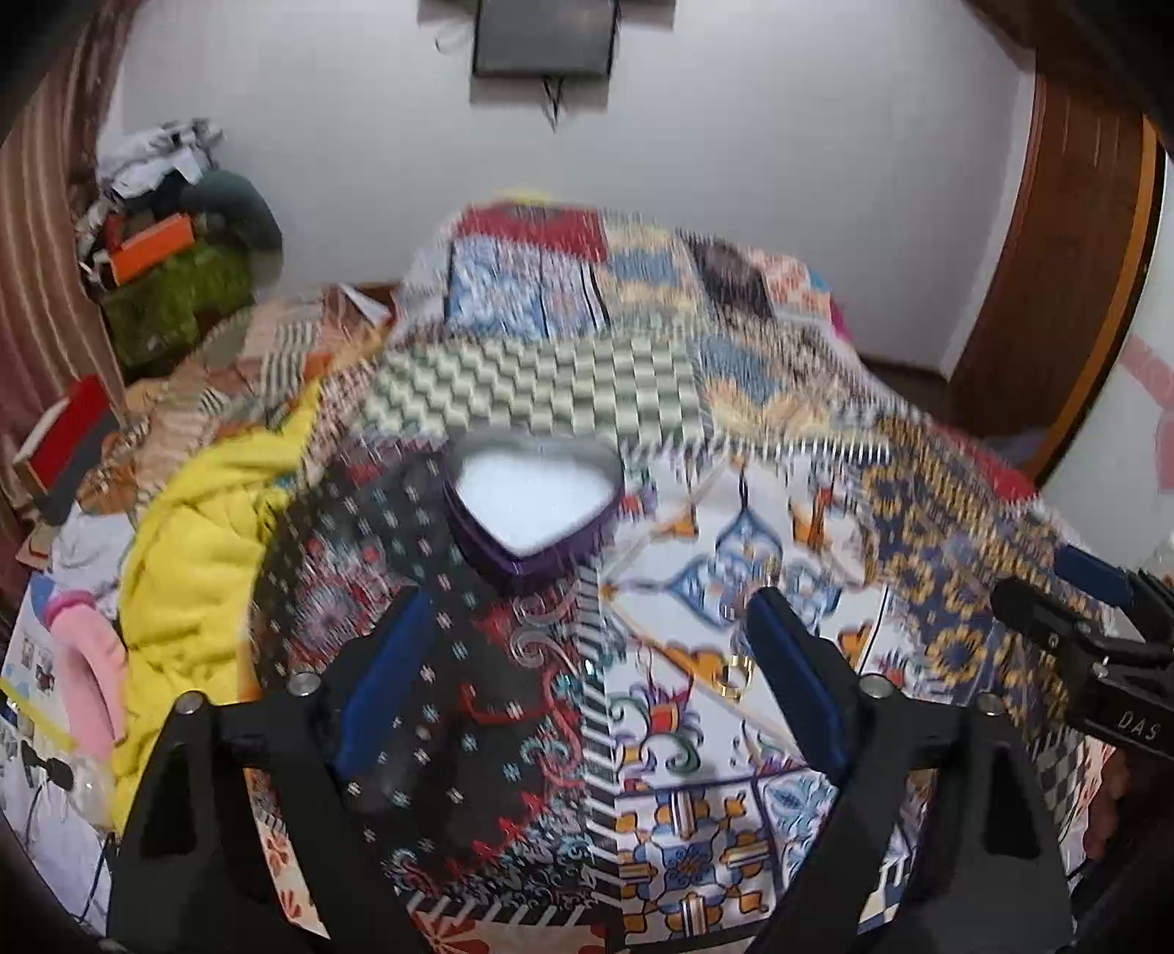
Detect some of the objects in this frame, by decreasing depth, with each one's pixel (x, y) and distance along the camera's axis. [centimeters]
purple heart-shaped box: [525, 509], 23.1 cm
gold ring: [743, 665], 19.6 cm
patchwork bedspread: [571, 766], 14.8 cm

